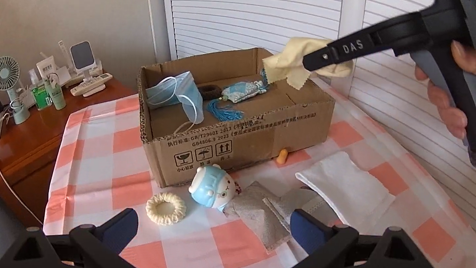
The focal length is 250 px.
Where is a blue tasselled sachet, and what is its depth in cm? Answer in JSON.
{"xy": [240, 94], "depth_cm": 40.8}
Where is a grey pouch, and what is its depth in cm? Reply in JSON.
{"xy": [260, 217], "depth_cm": 23.4}
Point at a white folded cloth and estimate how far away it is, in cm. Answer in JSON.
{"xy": [346, 187], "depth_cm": 27.5}
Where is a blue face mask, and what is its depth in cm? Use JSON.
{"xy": [181, 96], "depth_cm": 34.8}
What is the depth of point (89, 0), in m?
0.709
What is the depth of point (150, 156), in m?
0.263
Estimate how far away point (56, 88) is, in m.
0.567
